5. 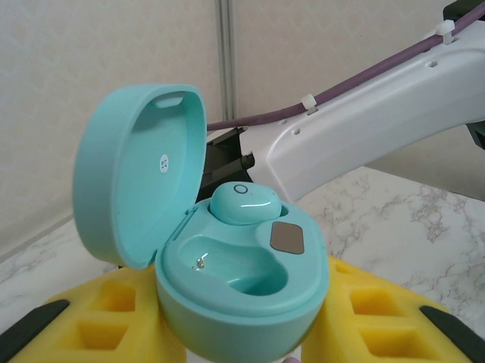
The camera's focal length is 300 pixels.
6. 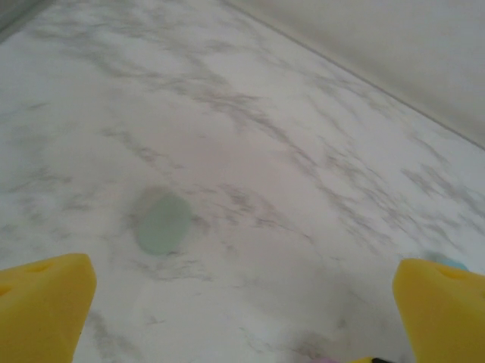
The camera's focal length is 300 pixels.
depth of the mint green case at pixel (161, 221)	0.301 meters.
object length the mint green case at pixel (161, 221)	0.066 meters.
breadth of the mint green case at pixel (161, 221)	0.045 meters.
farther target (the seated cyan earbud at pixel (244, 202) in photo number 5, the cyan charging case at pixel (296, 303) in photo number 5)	The seated cyan earbud.
